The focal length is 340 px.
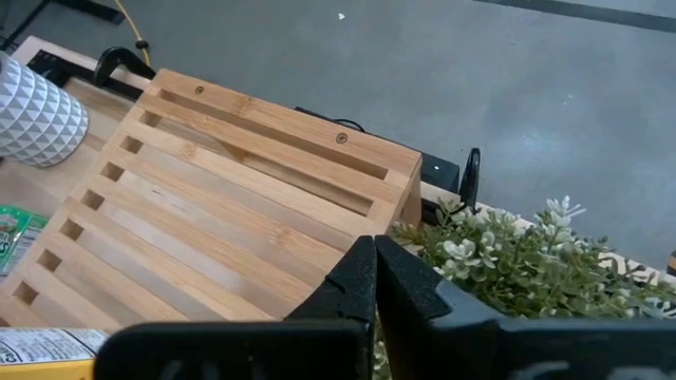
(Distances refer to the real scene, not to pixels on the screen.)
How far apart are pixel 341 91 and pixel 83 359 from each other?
1.462 meters

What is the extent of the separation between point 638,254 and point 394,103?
3.242 feet

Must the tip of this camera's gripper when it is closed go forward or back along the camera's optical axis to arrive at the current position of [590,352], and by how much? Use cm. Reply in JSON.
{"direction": "back", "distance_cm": 7.5}

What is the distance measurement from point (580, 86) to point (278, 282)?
151.5cm

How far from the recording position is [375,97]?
1484 mm

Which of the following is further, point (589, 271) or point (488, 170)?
point (488, 170)

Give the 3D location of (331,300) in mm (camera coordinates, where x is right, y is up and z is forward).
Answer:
(-3, -21, 65)

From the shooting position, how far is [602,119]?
123.9 cm

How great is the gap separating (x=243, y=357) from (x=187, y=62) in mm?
2103

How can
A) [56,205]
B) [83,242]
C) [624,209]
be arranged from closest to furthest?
1. [83,242]
2. [56,205]
3. [624,209]

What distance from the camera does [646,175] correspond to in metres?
1.138

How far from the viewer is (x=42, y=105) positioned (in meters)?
0.485

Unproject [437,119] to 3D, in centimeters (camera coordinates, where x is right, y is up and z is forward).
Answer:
(37.4, 28.2, 138.0)

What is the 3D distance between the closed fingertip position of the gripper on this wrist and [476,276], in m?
0.079

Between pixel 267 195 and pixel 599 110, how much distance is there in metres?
1.449

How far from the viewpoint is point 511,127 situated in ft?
4.267

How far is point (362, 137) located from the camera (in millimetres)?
244

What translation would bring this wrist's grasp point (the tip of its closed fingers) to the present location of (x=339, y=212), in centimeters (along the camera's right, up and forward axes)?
(-1.4, 0.3, 11.7)

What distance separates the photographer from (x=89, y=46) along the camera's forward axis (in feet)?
6.719

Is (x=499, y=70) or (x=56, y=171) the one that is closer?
(x=56, y=171)

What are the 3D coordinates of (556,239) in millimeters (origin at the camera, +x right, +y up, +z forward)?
(104, -24, 167)

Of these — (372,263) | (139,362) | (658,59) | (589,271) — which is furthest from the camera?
(658,59)

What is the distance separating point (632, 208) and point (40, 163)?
1.531 metres

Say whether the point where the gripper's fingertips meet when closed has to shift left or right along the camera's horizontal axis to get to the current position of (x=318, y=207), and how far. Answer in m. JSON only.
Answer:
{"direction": "left", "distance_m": 0.028}

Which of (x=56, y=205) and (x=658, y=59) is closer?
(x=56, y=205)

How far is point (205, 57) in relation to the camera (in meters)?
1.817

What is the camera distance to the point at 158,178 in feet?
0.885
